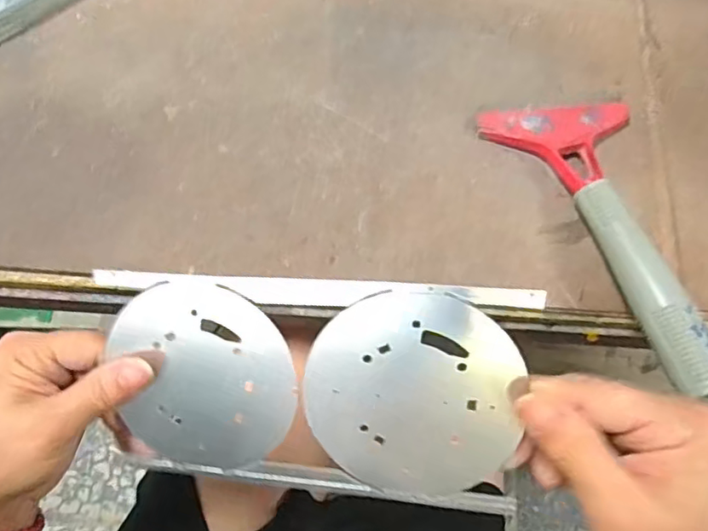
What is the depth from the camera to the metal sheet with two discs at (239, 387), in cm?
26.6
